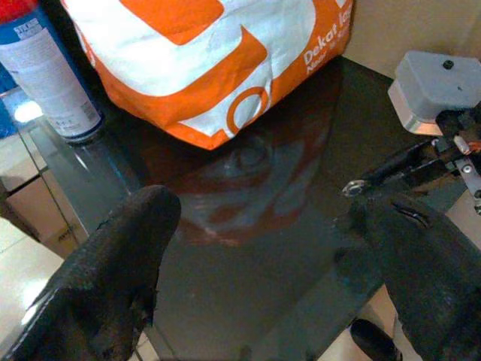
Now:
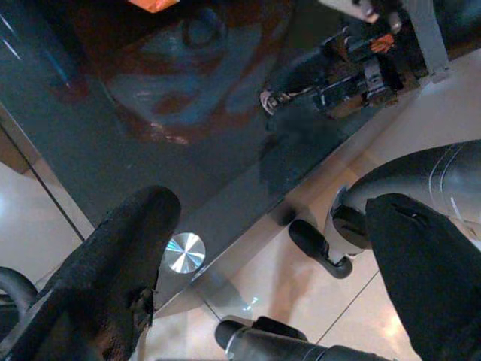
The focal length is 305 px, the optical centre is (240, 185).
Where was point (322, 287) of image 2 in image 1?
out of view
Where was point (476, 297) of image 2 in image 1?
on the gripper
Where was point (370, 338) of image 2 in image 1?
out of view
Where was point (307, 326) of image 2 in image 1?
out of view
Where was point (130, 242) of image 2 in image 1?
on the gripper
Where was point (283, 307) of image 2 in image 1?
out of view
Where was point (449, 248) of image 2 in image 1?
on the gripper
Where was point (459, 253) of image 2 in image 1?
on the gripper
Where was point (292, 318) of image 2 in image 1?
out of view
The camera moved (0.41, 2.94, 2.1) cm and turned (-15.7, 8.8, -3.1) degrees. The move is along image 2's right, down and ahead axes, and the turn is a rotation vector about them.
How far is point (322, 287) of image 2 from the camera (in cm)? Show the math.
Same point in image 1: out of view, so can't triangulate
Depth by eye ≈ 73.3 cm
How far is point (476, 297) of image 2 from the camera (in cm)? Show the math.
Same point in image 1: it moves with the camera, so can't triangulate
Depth by eye ≈ 5.9 cm
